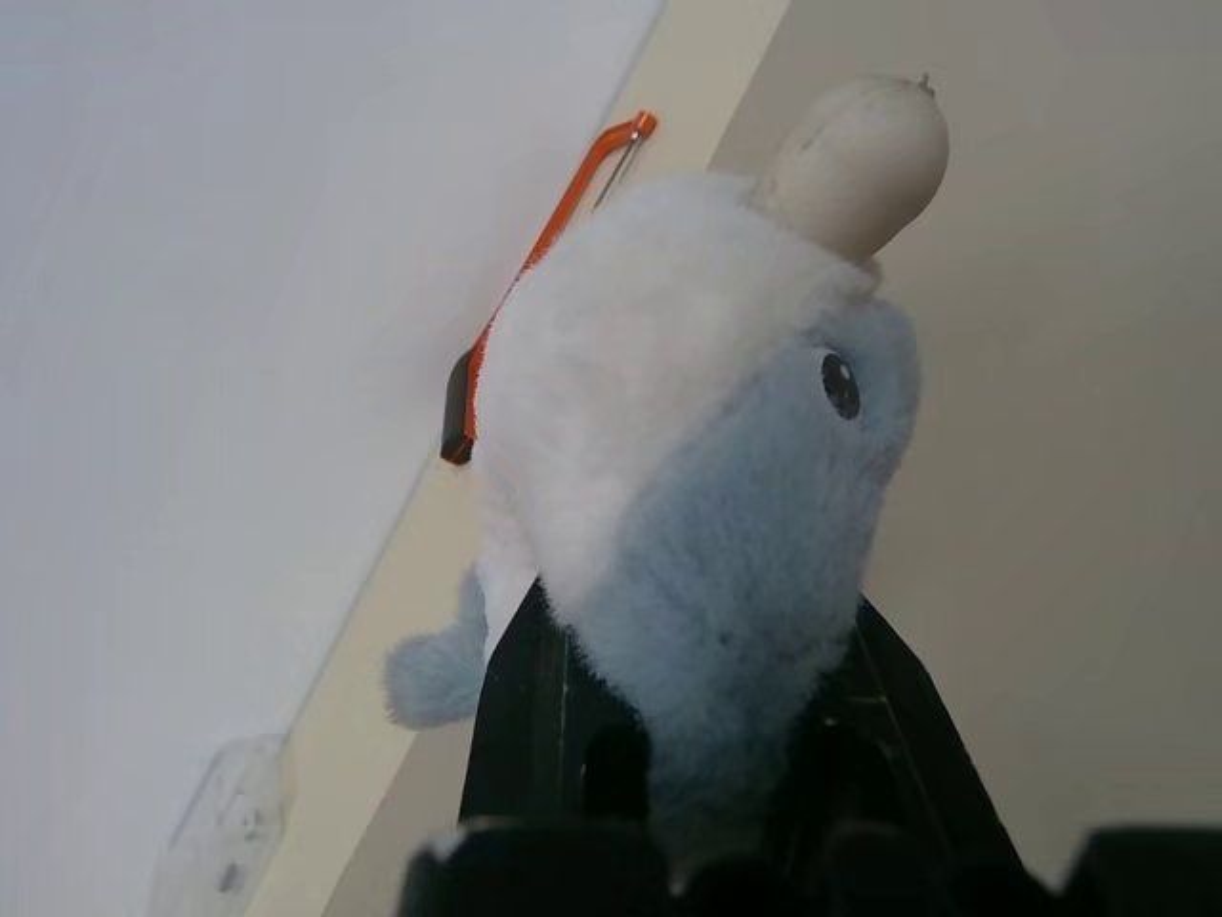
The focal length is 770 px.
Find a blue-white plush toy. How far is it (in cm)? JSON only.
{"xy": [697, 396], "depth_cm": 6.5}
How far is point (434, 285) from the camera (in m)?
0.58
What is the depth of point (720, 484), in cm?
6.3
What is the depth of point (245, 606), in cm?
57.2
